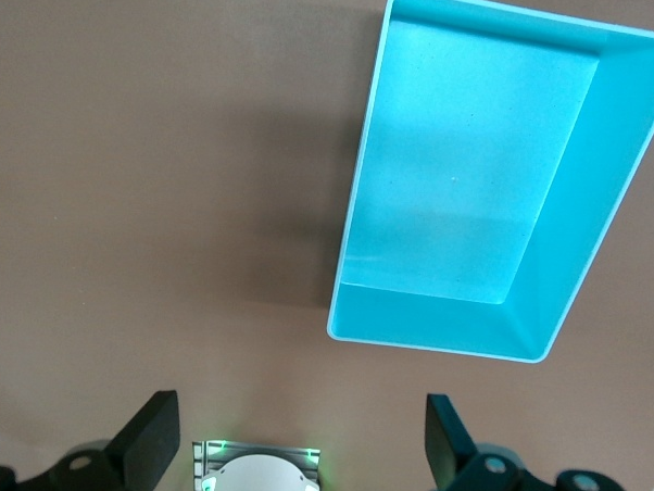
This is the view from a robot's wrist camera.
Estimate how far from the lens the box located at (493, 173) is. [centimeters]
From where the picture was taken, the box located at (493, 173) is about 46.3cm away.

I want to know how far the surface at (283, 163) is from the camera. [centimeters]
From the viewpoint of this photo, the surface at (283, 163) is 45.7cm away.

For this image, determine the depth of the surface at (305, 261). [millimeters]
From the viewpoint of this photo, the surface at (305, 261) is 508mm away.

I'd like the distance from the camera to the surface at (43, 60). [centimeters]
The surface at (43, 60) lies at roughly 41.2cm from the camera.

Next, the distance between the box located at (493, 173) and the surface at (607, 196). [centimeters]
distance from the box located at (493, 173) to the surface at (607, 196) is roughly 11.5cm

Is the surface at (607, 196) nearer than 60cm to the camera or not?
Yes

